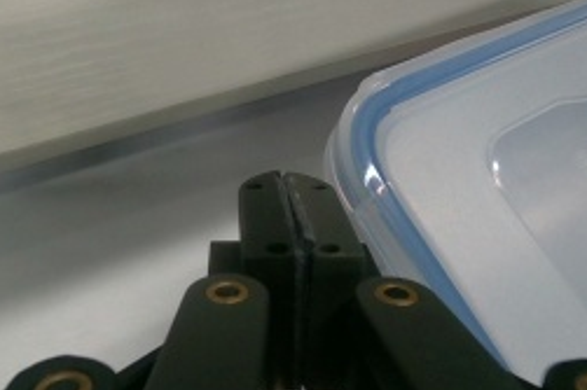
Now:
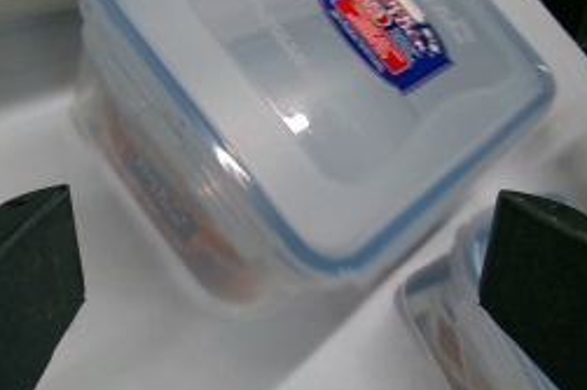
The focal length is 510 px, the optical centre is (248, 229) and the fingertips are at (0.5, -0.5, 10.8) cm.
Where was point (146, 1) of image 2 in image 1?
[428, 169]
